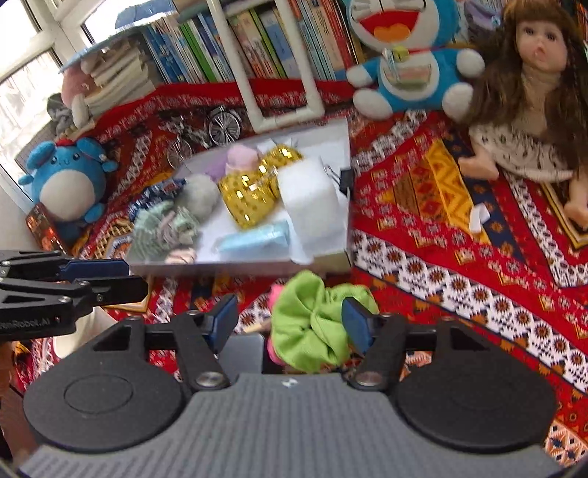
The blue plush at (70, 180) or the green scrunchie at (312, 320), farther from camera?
blue plush
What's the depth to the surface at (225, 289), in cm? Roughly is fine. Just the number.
28
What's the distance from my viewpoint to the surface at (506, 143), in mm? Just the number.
228
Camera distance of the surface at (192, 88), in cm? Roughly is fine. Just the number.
44
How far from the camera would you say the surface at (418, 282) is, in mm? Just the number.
216
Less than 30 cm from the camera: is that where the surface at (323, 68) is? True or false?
false
